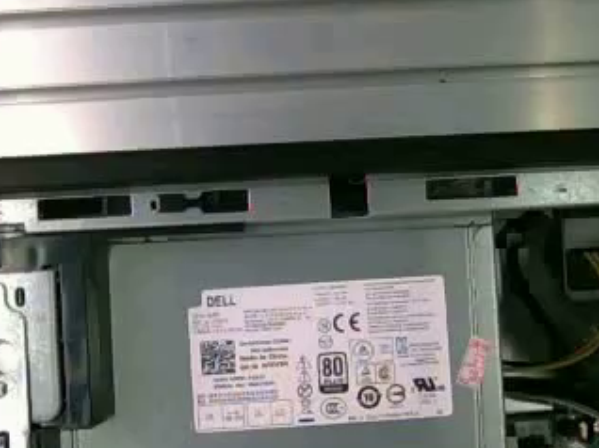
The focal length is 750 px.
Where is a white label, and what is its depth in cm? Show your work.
Position in the image: (313, 352)
Endpoints: (192, 361), (448, 346)
Size in the image = sqrt((448 - 192)^2 + (361 - 346)^2) = 256 px
Physical size ≈ 7.7 cm
Depth = focal length * physical size / size in the image = 750 * 7.7 / 256 = 22.6 cm
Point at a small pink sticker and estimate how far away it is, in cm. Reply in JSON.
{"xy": [473, 368], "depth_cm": 22.5}
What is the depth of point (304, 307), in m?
0.224
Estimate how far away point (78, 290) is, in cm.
21.4
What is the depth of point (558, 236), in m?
0.232
